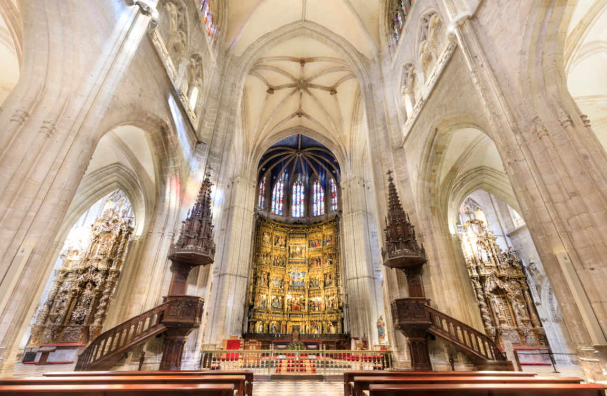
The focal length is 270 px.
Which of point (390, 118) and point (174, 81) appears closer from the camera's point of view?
point (174, 81)

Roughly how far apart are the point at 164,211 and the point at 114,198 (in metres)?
10.5

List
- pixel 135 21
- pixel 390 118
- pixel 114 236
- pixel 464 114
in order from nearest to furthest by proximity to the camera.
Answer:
1. pixel 135 21
2. pixel 464 114
3. pixel 390 118
4. pixel 114 236

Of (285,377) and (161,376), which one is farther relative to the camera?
(285,377)

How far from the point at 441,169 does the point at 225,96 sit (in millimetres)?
9100

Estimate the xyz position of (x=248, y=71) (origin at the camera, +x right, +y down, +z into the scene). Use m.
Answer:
(-2.65, -6.06, 13.16)

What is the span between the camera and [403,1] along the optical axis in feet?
38.2

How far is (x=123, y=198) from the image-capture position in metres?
17.1

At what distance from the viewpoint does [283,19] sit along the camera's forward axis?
14117 mm

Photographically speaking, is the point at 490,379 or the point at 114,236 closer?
the point at 490,379

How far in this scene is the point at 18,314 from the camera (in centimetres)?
358

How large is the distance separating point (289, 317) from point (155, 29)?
1949 centimetres

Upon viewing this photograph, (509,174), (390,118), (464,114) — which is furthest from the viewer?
(390,118)

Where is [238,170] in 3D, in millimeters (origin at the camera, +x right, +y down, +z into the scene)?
(-4482, -1905, 18859)

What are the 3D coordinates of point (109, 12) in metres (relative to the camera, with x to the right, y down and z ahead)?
(-3.90, -3.73, 5.52)

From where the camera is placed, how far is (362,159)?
19609 mm

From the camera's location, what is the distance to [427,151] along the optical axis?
9.09m

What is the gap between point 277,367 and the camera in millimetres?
7617

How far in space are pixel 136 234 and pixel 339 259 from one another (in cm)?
1510

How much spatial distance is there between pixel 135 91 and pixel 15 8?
9.76ft

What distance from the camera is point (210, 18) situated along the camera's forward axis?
12055mm

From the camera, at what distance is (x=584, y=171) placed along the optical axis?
4.01m

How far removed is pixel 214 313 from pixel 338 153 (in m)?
13.3
